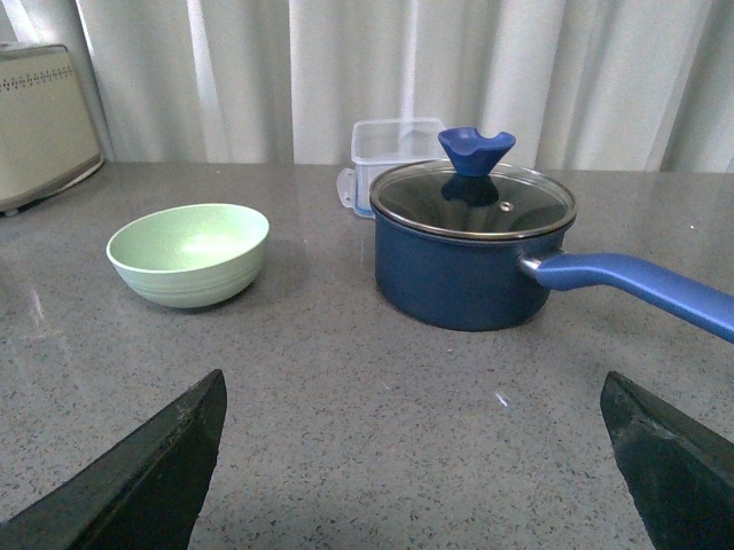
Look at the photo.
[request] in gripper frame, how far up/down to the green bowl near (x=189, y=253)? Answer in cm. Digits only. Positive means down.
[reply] 13.0
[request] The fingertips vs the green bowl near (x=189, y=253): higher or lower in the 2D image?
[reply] lower
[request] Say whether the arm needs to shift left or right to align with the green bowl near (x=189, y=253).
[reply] left
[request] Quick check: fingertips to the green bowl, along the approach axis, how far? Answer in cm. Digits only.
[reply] 32.1
